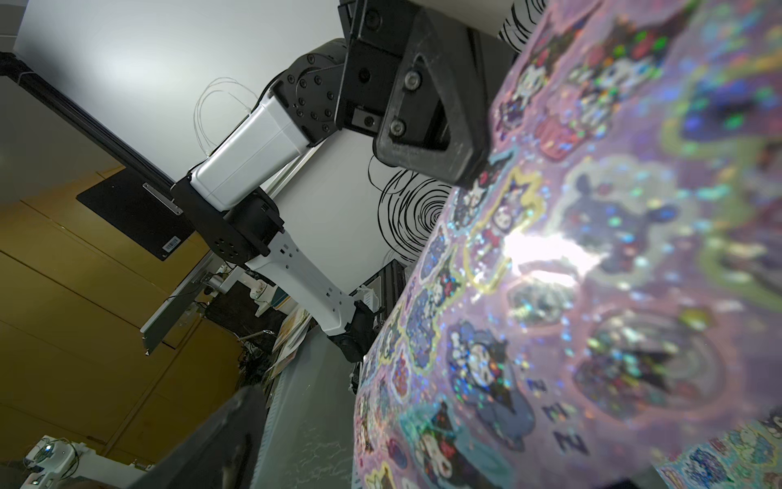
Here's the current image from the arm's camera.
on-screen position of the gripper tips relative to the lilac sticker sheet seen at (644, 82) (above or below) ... below
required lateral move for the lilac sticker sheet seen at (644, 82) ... right
